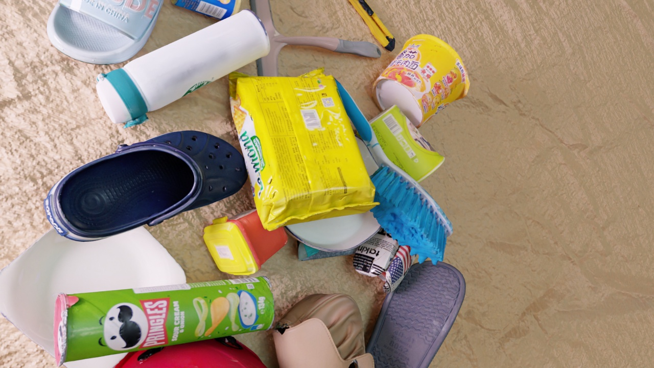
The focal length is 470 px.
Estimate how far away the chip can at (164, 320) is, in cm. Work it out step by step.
Opposite edges: (54, 329), (272, 293)
Actual span parallel to the image plane ~ 25.4 cm
Span in pixels = sqrt((272 - 54)**2 + (329 - 293)**2) = 221 px
Depth = focal length * actual span / span in pixels = 470 * 25.4 / 221 = 54.0 cm
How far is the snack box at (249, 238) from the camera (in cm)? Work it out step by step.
Opposite edges: (203, 238), (288, 238)
Actual span parallel to the image plane ~ 11.3 cm
Span in pixels = 288 - 203 = 85 px
Depth = focal length * actual span / span in pixels = 470 * 11.3 / 85 = 62.5 cm
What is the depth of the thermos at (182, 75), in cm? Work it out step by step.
Opposite edges: (103, 107), (267, 34)
Actual span parallel to the image plane ~ 23.2 cm
Span in pixels = sqrt((267 - 103)**2 + (107 - 34)**2) = 180 px
Depth = focal length * actual span / span in pixels = 470 * 23.2 / 180 = 60.6 cm
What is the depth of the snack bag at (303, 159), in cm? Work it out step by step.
Opposite edges: (283, 76), (320, 219)
Actual span parallel to the image plane ~ 19.8 cm
Span in pixels = sqrt((320 - 283)**2 + (219 - 76)**2) = 148 px
Depth = focal length * actual span / span in pixels = 470 * 19.8 / 148 = 62.9 cm
